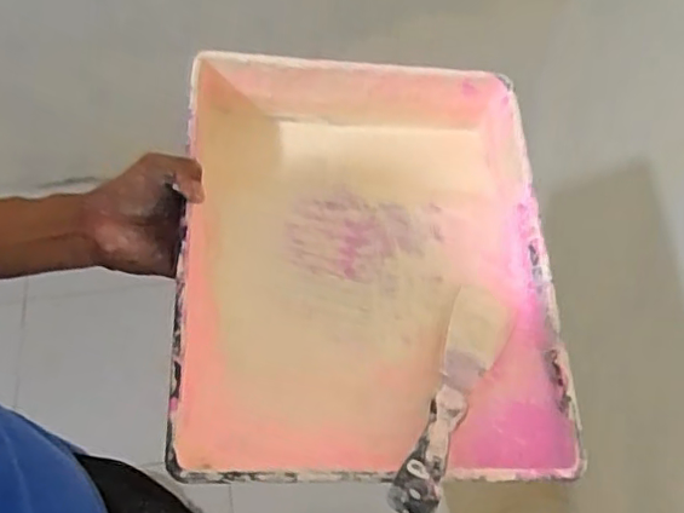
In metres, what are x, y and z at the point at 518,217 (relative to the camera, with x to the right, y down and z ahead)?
(0.150, -0.033, 0.577)

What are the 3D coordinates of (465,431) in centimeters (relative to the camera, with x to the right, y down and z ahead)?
(8.8, 12.5, 48.4)

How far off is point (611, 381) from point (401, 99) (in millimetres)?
662

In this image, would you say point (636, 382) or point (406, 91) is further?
point (636, 382)

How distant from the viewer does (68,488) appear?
381 mm

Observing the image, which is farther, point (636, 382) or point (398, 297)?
point (636, 382)

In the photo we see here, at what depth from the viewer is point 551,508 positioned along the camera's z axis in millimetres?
1344

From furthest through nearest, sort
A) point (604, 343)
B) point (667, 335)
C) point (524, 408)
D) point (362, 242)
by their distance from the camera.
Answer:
1. point (604, 343)
2. point (667, 335)
3. point (362, 242)
4. point (524, 408)

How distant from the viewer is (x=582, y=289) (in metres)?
1.095

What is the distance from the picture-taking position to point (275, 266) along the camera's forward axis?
1.781 feet

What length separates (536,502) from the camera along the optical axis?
1357 millimetres

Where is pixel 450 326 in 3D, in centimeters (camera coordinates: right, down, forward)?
(8.5, 5.4, 52.9)

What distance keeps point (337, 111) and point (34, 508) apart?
1.380 feet

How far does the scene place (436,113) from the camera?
2.060 feet

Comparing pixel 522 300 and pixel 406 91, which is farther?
pixel 406 91

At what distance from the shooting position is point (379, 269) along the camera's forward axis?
55.4 centimetres

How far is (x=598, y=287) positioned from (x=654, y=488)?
0.307 meters

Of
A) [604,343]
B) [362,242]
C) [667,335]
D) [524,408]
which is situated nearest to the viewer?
[524,408]

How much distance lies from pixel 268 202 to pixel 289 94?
0.355 ft

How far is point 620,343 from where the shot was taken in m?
1.045

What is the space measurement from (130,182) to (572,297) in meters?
0.813

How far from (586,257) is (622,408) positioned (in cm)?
23.9

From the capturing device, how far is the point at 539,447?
494 mm
